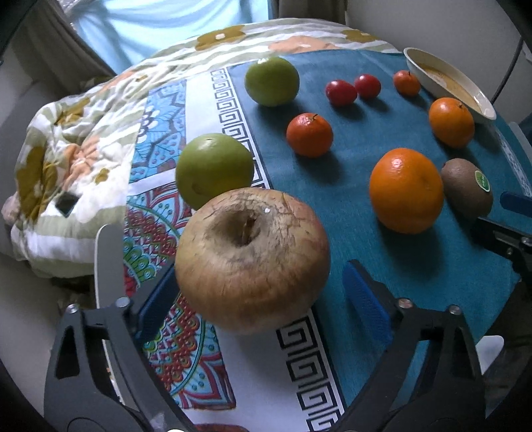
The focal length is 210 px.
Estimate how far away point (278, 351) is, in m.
0.119
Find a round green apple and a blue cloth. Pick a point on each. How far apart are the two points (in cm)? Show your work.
Round green apple: at (213, 165), depth ~ 13.0 cm
Blue cloth: at (436, 267), depth ~ 12.7 cm
Gap across the image ~ 20.0 cm
Depth gap = 13.0 - 12.7 = 0.3 cm
Total distance = sqrt(gap across the image**2 + depth gap**2) = sqrt(20.0**2 + 0.3**2) = 20.0 cm
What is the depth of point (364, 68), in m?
0.262
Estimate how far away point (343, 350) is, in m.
0.113
